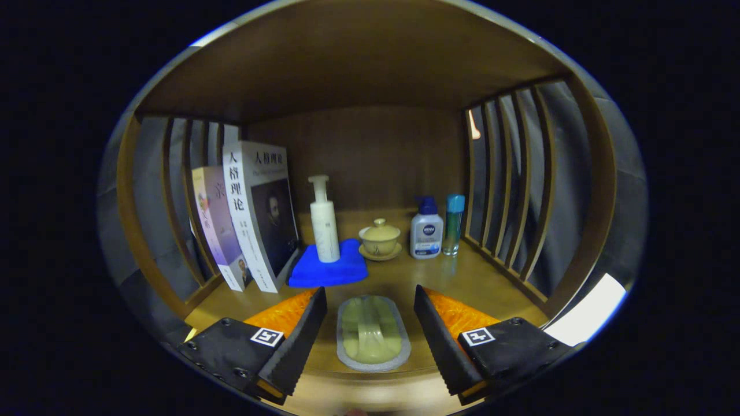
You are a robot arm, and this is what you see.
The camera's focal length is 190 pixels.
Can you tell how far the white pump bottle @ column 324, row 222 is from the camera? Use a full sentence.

The range from the camera to the white pump bottle @ column 324, row 222 is 31.7 centimeters.

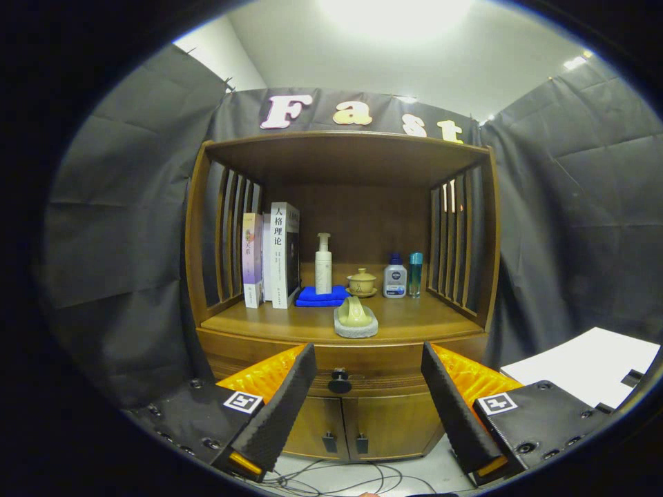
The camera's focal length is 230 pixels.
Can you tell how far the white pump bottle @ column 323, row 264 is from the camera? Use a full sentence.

The range from the camera to the white pump bottle @ column 323, row 264 is 58.2 centimeters.

